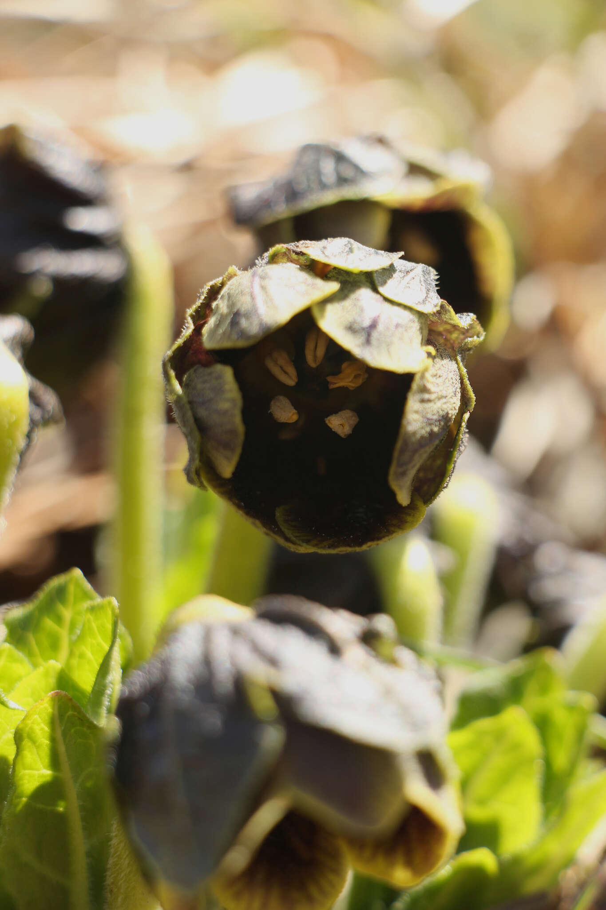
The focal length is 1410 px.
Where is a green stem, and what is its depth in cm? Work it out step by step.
Position in the image: (142, 441)
Edges: (134, 655), (145, 229)
Span in pixels = sqrt((145 - 134)**2 + (655 - 229)**2) = 426 px
Physical span ~ 4.1 cm
Depth = focal length * physical span / span in pixels = 1410 * 4.1 / 426 = 13.6 cm
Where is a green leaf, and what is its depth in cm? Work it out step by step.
Position in the image: (500, 780)
Edges: (498, 714), (501, 853)
Span in pixels = sqrt((501 - 498)**2 + (853 - 714)**2) = 139 px
Physical span ~ 1.1 cm
Depth = focal length * physical span / span in pixels = 1410 * 1.1 / 139 = 11.2 cm
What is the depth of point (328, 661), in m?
0.09
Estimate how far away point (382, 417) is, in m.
0.09
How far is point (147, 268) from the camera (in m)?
0.14
